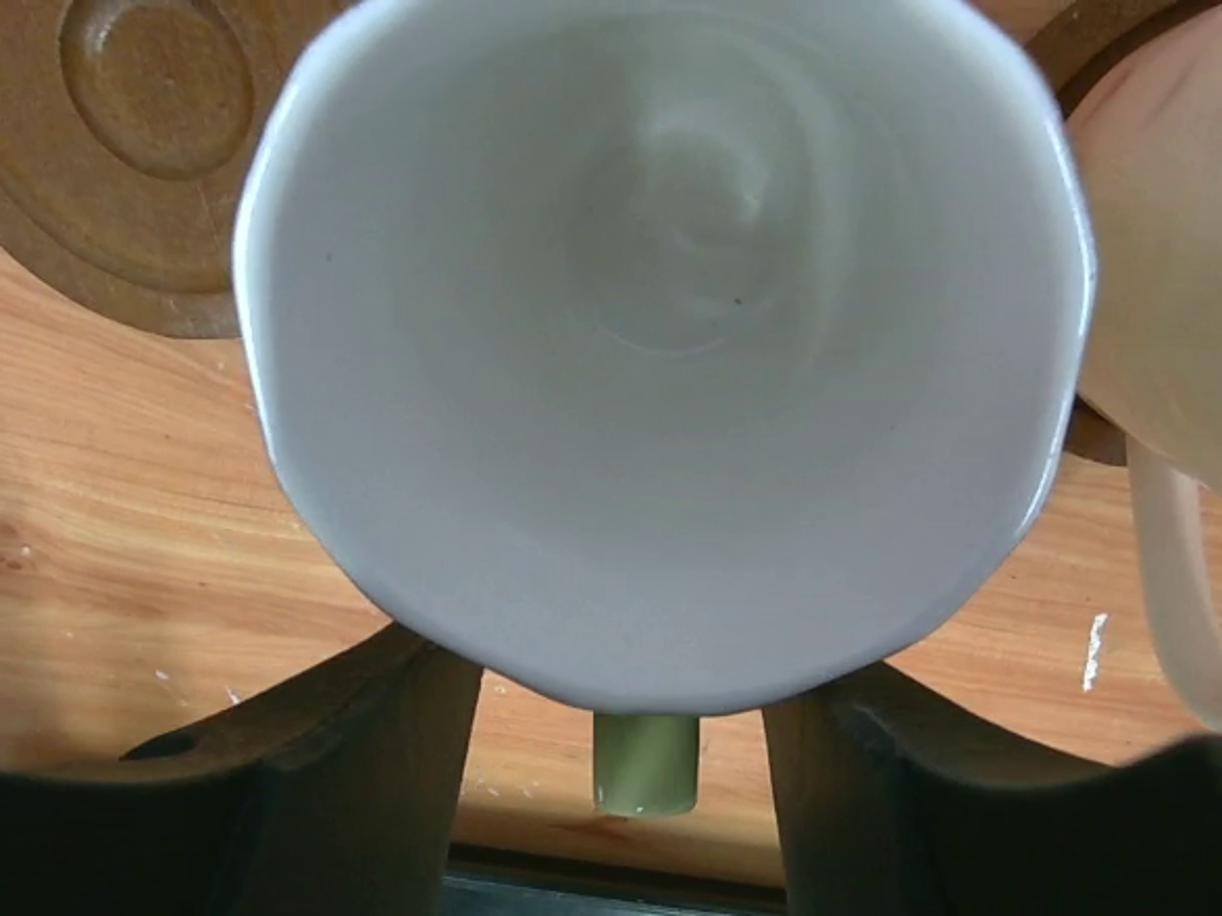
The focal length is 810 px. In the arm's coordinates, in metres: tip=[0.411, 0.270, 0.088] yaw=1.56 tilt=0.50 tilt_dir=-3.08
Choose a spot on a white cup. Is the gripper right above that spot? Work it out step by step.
White cup: at (1198, 140)
Going straight down, the gripper lands at: (618, 601)
Gap right in the picture ≈ 0.083 m
Gap up in the picture ≈ 0.078 m
Picture right, in the arm's axes = (cos(yaw), sin(yaw)) = (cos(1.56), sin(1.56)) = (0.011, 1.000)
Picture up, in the arm's axes = (-sin(yaw), cos(yaw)) = (-1.000, 0.011)
Move = gap right · picture right + gap up · picture up = 0.083 · (0.011, 1.000) + 0.078 · (-1.000, 0.011) = (-0.077, 0.084) m
New position = tip + move = (0.411, 0.270) + (-0.077, 0.084) = (0.334, 0.354) m
Length of the move = √((-0.077)² + 0.084²) = 0.114 m
Lined up (within 0.02 m)? 0.114 ≥ 0.02, so no
